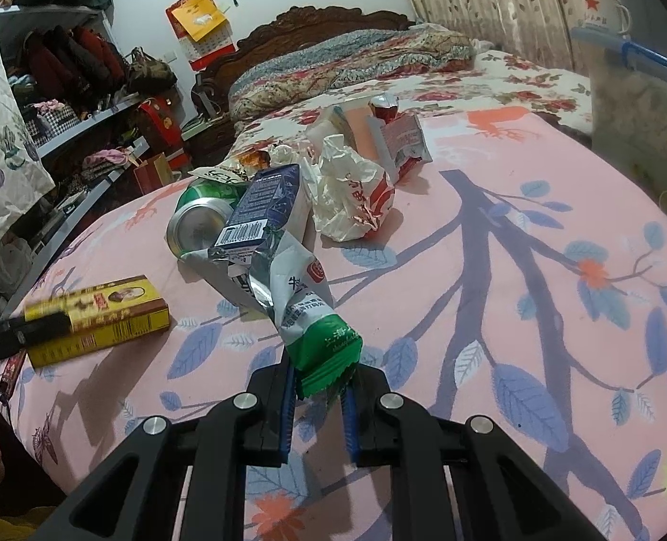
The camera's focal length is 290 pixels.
How far apart are the spot at pixel <271, 108> and the spot at pixel <477, 113> in real space, point to point?
Answer:
Best guess: 109.6 cm.
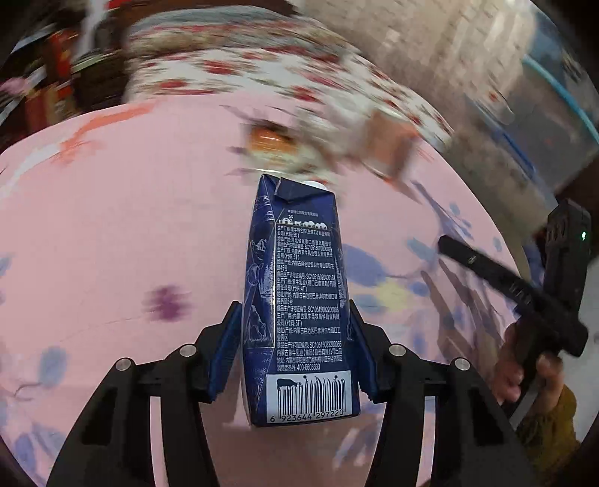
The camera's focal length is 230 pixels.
How far apart are the brownish paper cup at <389, 150> and the pink tablecloth at <112, 225> in real space, point to point?
Answer:
Best guess: 32.1 cm.
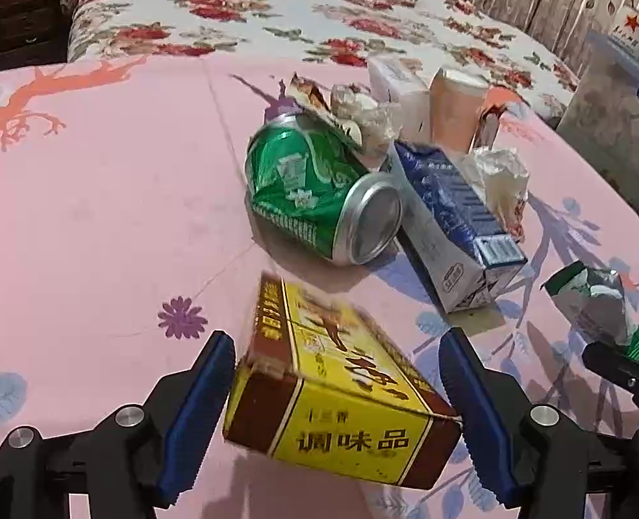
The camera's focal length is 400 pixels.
How far apart are the pink tablecloth at <25, 228> and the bed at <285, 13> in real space, point to point?
Answer:
Best guess: 87.6 cm.
